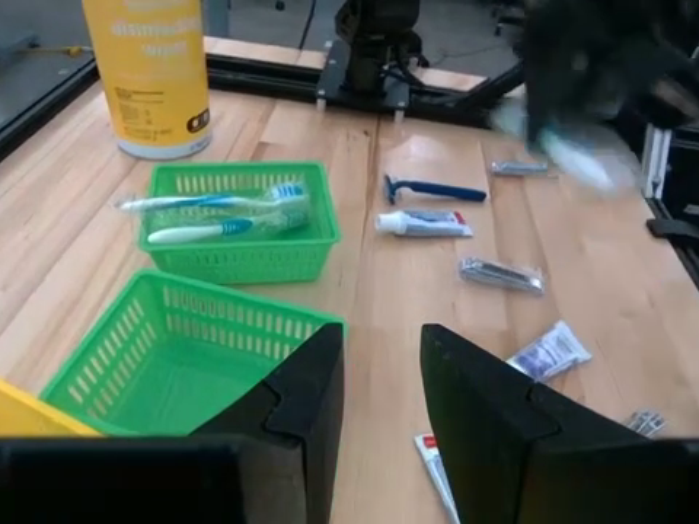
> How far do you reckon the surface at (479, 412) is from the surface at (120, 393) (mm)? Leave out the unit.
301
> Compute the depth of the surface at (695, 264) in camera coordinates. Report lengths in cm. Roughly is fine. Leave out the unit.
49
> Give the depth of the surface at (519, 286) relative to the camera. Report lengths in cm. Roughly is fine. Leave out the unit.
43
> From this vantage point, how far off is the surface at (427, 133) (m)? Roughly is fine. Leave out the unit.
0.62
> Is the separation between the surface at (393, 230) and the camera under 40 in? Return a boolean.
True
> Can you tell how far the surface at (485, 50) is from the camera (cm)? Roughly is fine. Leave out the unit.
322
